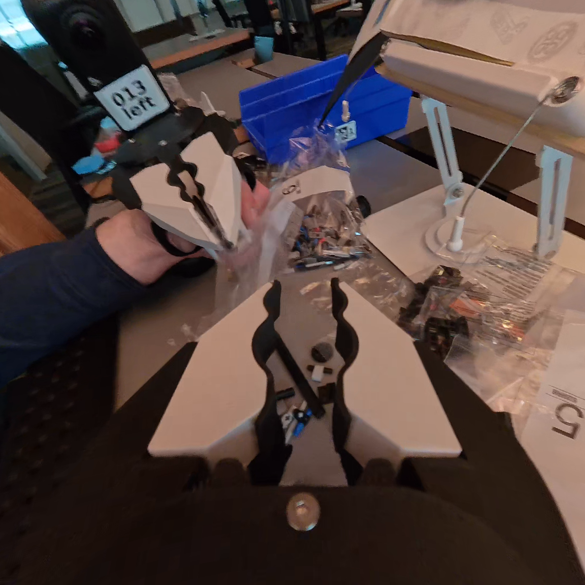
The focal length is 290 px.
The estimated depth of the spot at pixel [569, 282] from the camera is 23cm.
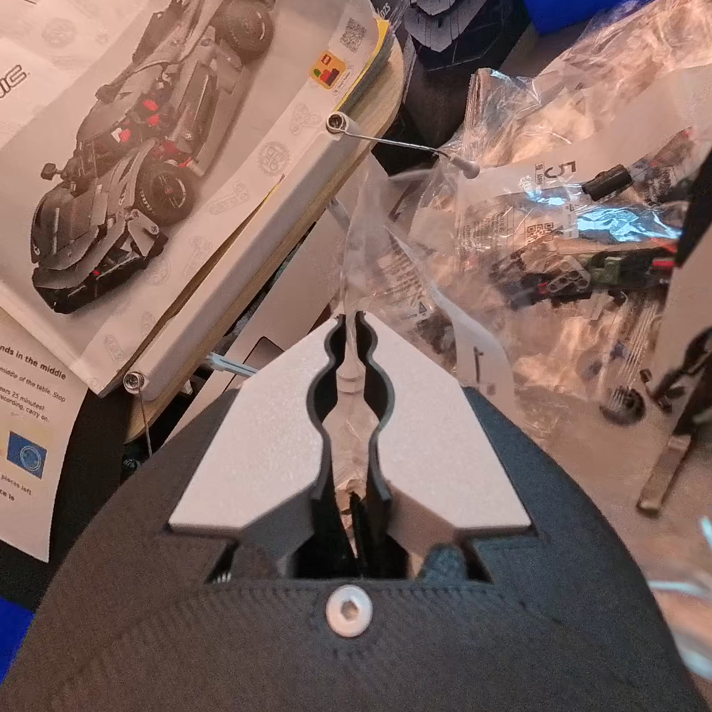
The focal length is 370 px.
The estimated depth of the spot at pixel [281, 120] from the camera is 22cm.
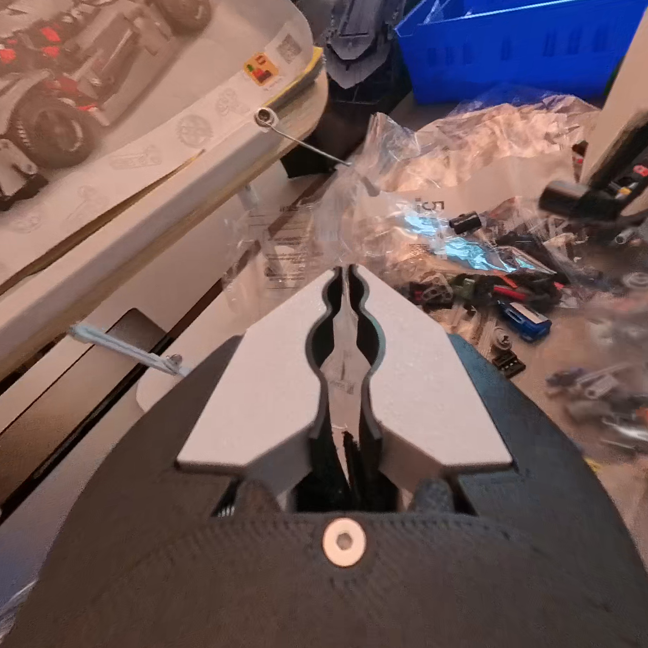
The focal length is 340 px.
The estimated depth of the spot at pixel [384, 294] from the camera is 11cm.
